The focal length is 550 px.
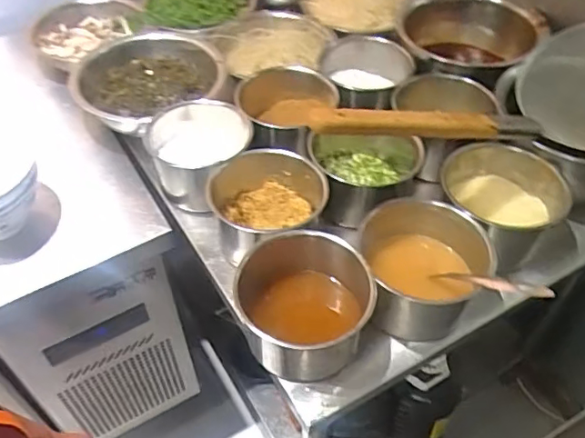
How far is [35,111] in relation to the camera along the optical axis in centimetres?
113.3

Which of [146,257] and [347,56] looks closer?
[146,257]

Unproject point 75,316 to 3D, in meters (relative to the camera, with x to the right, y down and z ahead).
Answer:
(-0.364, 0.164, 0.900)

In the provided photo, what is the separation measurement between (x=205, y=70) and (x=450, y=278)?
611mm

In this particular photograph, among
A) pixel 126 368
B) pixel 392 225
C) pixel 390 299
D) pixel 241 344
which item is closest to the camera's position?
pixel 390 299

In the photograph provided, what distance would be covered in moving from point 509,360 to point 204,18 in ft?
3.709

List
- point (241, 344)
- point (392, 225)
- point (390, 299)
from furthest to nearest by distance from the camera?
point (241, 344) > point (392, 225) > point (390, 299)

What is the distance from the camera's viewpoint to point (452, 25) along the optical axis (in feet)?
3.873

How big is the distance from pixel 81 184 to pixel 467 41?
0.825m

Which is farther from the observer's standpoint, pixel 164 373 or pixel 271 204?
pixel 164 373

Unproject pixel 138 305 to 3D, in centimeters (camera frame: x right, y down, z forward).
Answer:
(-27.8, 15.7, 97.6)

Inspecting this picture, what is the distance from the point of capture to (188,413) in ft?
4.790

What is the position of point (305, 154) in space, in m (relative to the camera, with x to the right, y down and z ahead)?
(0.020, -0.103, 0.885)

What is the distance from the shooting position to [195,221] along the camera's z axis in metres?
0.909

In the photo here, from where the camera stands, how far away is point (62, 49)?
1169mm

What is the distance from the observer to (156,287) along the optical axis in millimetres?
972

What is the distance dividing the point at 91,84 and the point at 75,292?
0.452 m

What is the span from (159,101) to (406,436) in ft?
2.755

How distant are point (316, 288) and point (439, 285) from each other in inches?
6.60

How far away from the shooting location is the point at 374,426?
107.7 cm

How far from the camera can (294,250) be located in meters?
0.747

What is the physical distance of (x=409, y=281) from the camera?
0.795 meters

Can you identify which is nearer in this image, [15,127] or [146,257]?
[146,257]
